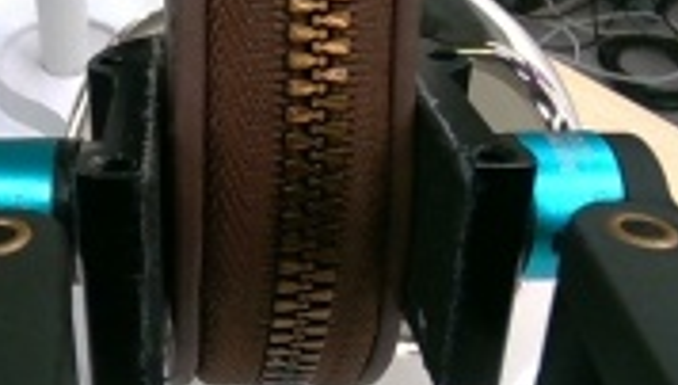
the surface at [142, 325] range from camera - 3.4 inches
straight-line distance the brown zippered pouch at [295, 20] to the surface at [268, 367] - 1.7 inches
the brown zippered pouch at [295, 20] z-depth - 3.6 inches
the surface at [184, 192] camera depth - 3.8 inches
measured depth of the surface at [268, 367] - 4.2 inches
